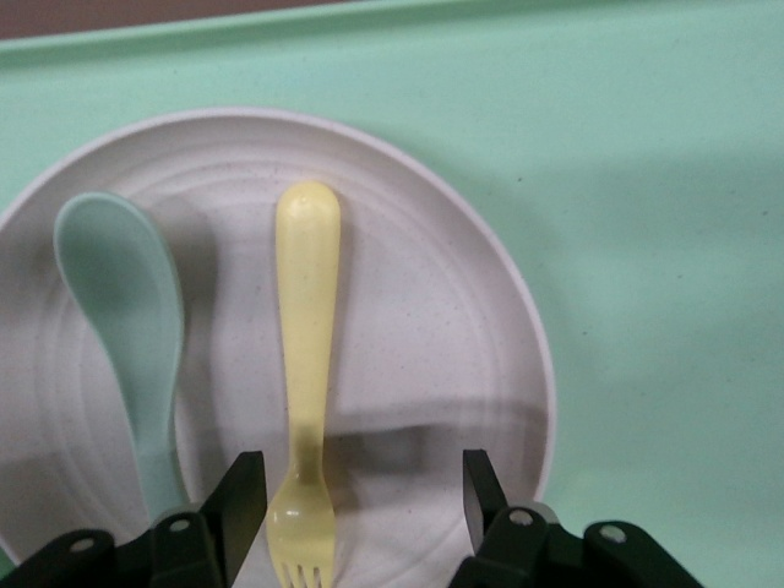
(1) farther from the fingertips — the tray at pixel 608,131 or the plate at pixel 442,368?
Solution: the tray
(2) Relative to the spoon at pixel 115,263, which way is the plate at pixel 442,368 in the photo: right or left?
Solution: right
(3) Should the fork at pixel 300,517 go down or up in the frame in order to reach the plate at pixel 442,368?
Solution: up
(4) In the photo, do the fingertips sit to the right or to the left of the fork at pixel 300,517?
Solution: right
(5) Where is the spoon at pixel 115,263 vertically in the frame compared to the fork at pixel 300,517, up or down?
Solution: up
